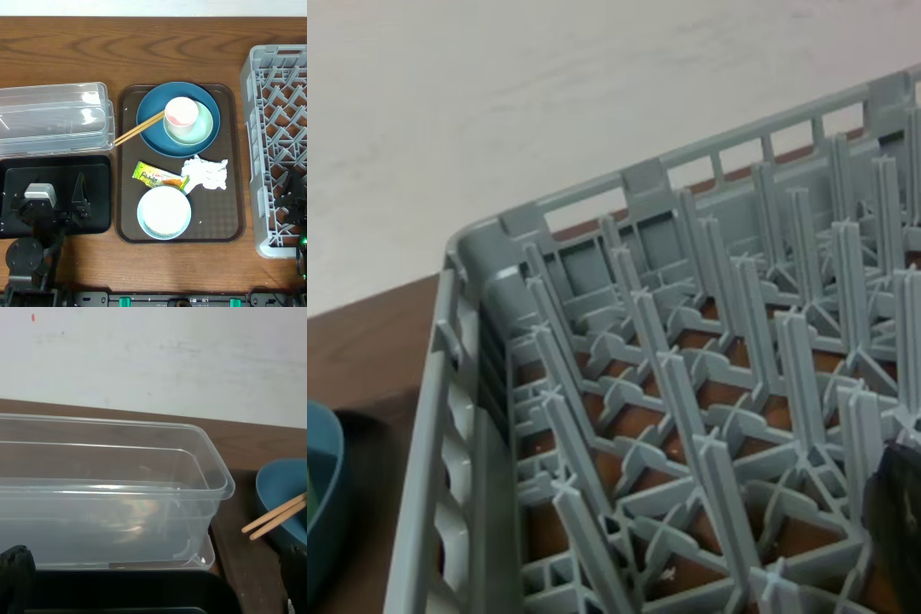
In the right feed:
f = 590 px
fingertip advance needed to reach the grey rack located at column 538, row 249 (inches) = 13
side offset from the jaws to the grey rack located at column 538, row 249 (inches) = 1 left
